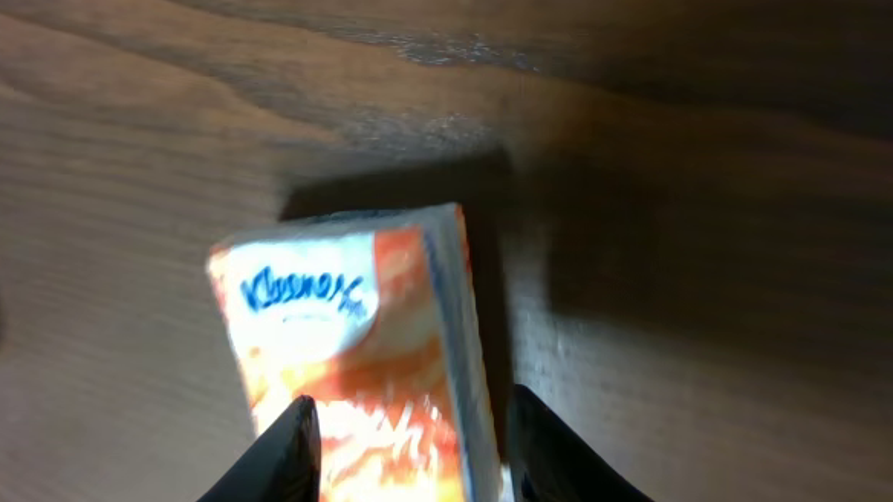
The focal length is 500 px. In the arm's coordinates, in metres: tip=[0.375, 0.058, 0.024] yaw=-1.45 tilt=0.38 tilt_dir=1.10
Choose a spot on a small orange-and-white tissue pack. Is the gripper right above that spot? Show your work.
Small orange-and-white tissue pack: pixel (346, 290)
Where the gripper would land: (407, 421)
Offset right in the image ≈ -0.013 m
Offset up in the image ≈ 0.027 m
Image right, in the arm's axes = (cos(yaw), sin(yaw)) = (cos(-1.45), sin(-1.45)) = (0.121, -0.993)
Image up, in the arm's axes = (-sin(yaw), cos(yaw)) = (0.993, 0.121)
Move = offset right × image right + offset up × image up = -0.013 × (0.121, -0.993) + 0.027 × (0.993, 0.121) = (0.025, 0.016) m
New position = tip + move = (0.375, 0.058) + (0.025, 0.016) = (0.400, 0.074) m
Length of the move = √(0.025² + 0.016²) = 0.030 m
Lined up (within 0.02 m)? 0.030 ≥ 0.02, so no
